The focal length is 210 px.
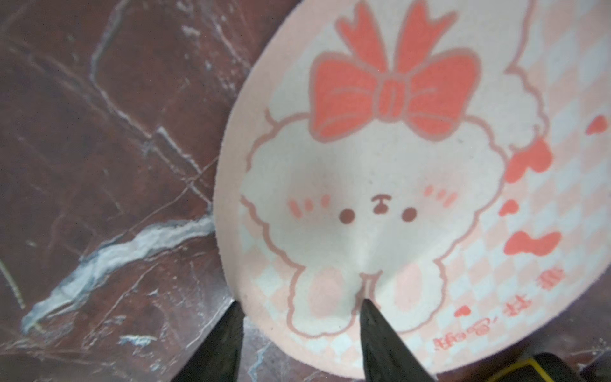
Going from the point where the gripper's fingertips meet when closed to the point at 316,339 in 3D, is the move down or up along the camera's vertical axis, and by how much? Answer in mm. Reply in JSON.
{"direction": "down", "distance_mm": 18}

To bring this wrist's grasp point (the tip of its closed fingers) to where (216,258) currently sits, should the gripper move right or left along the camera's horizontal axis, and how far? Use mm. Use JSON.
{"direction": "left", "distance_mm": 34}

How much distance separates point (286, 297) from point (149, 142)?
0.08 m

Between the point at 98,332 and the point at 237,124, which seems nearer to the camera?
the point at 237,124

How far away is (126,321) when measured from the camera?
93 mm

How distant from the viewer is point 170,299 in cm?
9.1

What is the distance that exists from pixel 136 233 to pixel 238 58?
0.07 metres

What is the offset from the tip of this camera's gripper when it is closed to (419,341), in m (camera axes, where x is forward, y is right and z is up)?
(0.015, 0.061, -0.023)

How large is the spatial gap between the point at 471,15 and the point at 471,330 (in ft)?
0.43

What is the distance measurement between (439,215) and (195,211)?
3.69 inches

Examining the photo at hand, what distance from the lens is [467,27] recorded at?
0.06 meters

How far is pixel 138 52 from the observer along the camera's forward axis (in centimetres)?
6.1

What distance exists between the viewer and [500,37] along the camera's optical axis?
0.213 feet

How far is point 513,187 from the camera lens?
3.28 inches

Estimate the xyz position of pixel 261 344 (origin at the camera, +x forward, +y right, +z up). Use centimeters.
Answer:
(10.4, -1.9, -7.1)

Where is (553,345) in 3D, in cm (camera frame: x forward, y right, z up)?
(12.2, 14.4, -8.4)

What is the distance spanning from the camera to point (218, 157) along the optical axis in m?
0.07

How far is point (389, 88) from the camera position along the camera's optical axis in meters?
0.07

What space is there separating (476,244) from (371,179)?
57 mm

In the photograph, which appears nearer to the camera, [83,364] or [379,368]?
[379,368]

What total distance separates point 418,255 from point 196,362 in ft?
0.29

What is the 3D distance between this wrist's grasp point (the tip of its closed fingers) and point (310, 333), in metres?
0.02

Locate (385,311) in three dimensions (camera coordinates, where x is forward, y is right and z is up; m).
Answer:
(0.101, 0.040, -0.054)

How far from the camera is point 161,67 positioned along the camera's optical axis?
63 mm

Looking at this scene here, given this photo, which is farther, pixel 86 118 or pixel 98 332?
pixel 98 332
